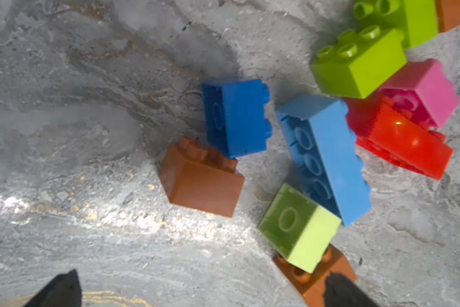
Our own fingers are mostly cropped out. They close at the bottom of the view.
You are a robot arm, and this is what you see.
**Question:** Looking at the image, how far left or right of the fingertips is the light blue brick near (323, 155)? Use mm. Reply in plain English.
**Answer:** Relative to the jaws, the side-to-side position of the light blue brick near (323, 155) is 62 millimeters to the right.

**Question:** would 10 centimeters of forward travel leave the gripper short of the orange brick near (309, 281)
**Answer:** Nope

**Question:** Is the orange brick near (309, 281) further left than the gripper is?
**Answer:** Nope

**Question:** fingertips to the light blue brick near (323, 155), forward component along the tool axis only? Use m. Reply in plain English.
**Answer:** The along-axis distance from the fingertips to the light blue brick near (323, 155) works out to 0.063 meters.

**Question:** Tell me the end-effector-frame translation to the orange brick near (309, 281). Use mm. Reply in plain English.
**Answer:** The hand-frame displacement from the fingertips to the orange brick near (309, 281) is 60 millimeters to the right, 57 millimeters down and 46 millimeters forward.

